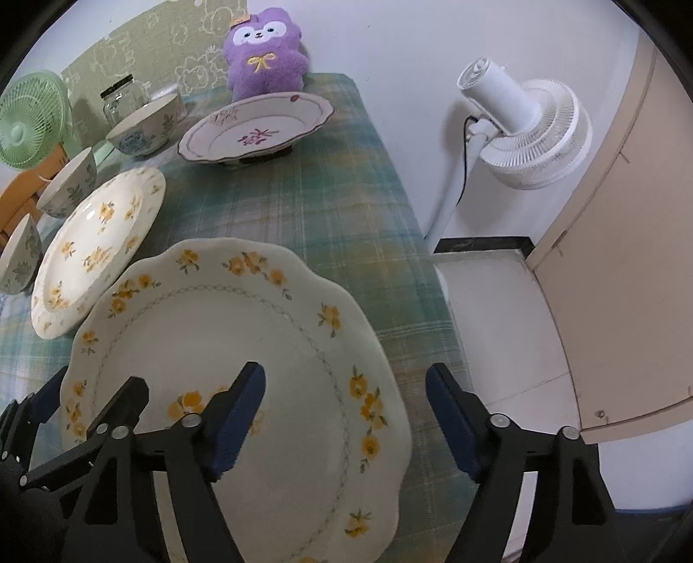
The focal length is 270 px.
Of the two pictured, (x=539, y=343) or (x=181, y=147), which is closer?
(x=181, y=147)

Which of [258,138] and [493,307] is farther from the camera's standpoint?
[493,307]

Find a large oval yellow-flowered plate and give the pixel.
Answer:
(95, 247)

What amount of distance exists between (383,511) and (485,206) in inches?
39.50

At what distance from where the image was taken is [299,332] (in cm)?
13.5

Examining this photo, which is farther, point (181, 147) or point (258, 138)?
point (258, 138)

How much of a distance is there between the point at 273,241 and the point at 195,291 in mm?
67

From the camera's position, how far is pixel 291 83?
0.315 m

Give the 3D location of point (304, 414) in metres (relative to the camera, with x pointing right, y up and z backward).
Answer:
(-0.020, -0.057, -0.120)

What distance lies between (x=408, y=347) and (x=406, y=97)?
0.599 metres

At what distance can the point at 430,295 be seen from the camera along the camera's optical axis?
0.162 meters

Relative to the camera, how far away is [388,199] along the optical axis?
8.05 inches

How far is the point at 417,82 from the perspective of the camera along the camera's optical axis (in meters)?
0.442

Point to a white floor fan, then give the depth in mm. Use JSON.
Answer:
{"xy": [524, 130], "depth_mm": 344}

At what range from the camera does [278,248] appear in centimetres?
13.5

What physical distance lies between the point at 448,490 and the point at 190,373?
6.28 inches

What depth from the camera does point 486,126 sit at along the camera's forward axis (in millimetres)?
390

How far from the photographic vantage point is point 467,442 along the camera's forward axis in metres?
0.069

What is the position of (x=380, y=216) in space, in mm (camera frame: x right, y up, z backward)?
(27, 61, -195)
